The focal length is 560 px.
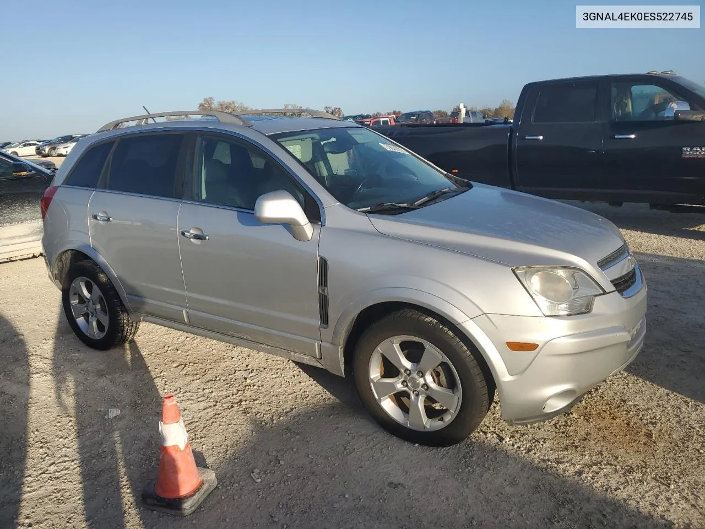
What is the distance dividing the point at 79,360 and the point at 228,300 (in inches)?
64.6

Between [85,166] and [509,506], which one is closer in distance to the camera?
[509,506]

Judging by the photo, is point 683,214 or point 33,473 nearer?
point 33,473

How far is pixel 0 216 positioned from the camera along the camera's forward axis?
6715 millimetres

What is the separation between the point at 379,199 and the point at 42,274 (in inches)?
210

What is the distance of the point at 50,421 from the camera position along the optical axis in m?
3.51

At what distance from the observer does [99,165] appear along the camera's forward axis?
172 inches

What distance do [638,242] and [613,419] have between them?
418 cm

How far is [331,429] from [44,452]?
163cm

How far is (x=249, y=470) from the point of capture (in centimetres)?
292

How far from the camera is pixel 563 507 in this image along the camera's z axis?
2.55 meters

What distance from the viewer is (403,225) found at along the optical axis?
301cm

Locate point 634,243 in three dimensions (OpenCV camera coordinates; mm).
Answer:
(3352, -245, 6645)

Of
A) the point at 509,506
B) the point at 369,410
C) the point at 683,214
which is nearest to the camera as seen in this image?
the point at 509,506

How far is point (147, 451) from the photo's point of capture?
10.3 feet

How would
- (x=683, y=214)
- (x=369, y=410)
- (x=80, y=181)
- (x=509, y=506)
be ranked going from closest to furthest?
(x=509, y=506) → (x=369, y=410) → (x=80, y=181) → (x=683, y=214)

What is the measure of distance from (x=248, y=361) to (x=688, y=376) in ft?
9.88

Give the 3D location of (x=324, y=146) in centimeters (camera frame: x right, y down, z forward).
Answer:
(-19, -80, 380)

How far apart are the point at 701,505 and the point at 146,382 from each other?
336cm

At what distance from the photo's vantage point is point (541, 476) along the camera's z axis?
277 centimetres

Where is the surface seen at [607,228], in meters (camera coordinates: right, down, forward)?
(1.52, -0.21, 3.33)

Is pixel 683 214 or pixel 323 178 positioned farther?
pixel 683 214

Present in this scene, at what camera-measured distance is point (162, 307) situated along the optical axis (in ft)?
13.1
